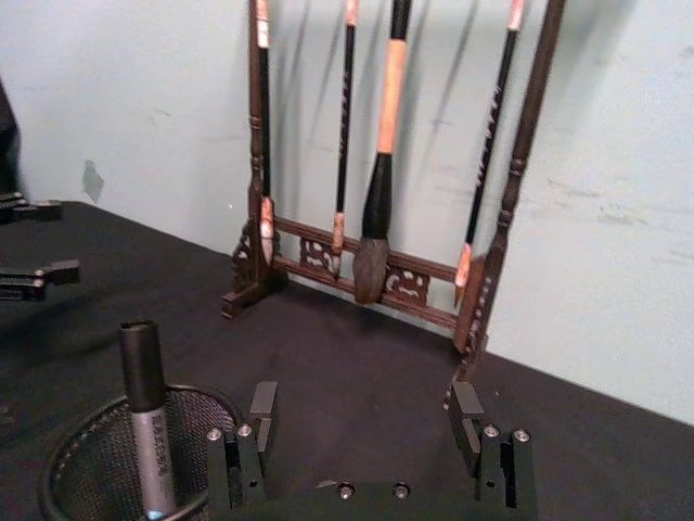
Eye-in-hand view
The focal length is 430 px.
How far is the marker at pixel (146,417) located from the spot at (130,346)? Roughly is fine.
About 0.04 m, straight-line.
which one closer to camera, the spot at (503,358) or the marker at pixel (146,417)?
That's the marker at pixel (146,417).
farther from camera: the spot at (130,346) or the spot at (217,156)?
Probably the spot at (217,156).
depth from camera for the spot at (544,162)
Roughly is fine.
0.35 m or so.
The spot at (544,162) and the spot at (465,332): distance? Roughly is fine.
Looks like 0.16 m.
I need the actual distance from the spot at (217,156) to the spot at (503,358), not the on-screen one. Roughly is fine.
0.42 m or so.
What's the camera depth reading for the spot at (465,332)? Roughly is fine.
Maybe 0.37 m.
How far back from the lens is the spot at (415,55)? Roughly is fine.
About 0.37 m from the camera.
